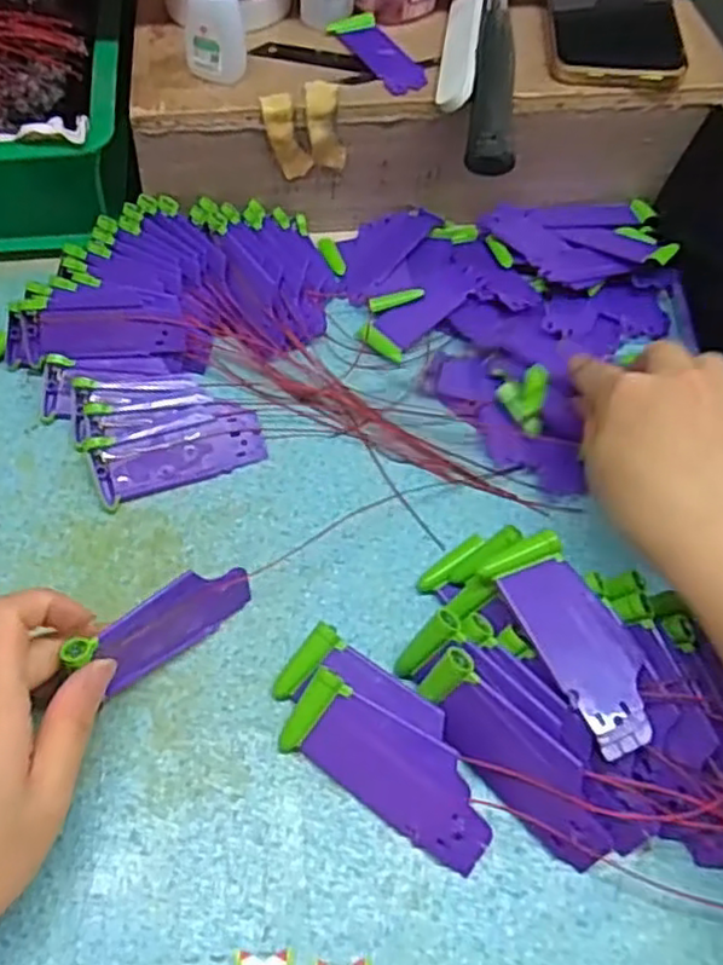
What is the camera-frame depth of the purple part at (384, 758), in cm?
32.8
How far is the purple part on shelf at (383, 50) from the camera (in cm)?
47.5
